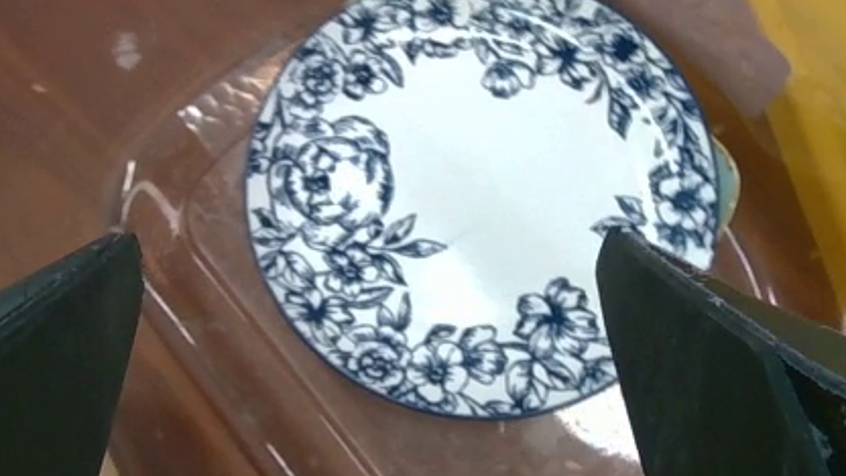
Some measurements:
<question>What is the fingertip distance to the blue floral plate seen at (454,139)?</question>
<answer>9.7 inches</answer>
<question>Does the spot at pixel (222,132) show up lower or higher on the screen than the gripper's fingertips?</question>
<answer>higher</answer>
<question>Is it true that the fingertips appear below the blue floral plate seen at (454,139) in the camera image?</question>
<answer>yes</answer>
